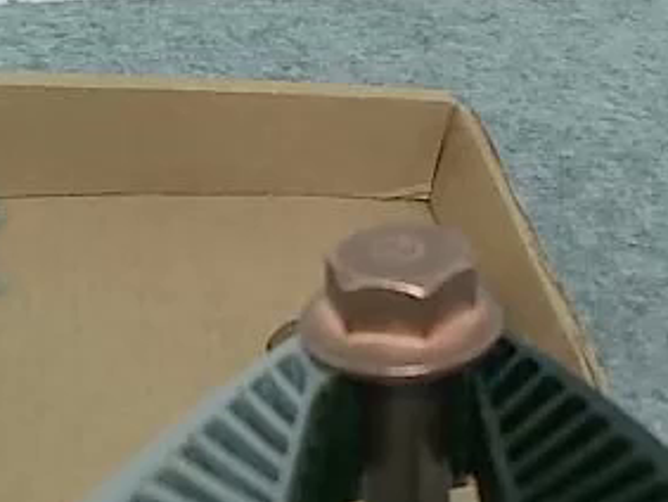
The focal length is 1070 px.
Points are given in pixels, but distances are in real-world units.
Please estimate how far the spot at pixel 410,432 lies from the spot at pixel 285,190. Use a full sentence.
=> The spot at pixel 410,432 and the spot at pixel 285,190 are 26 cm apart.
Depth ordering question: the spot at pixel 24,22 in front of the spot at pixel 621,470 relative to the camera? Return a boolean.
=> False
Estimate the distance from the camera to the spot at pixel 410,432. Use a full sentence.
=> Relative to the camera, the spot at pixel 410,432 sits at a depth of 12 cm.
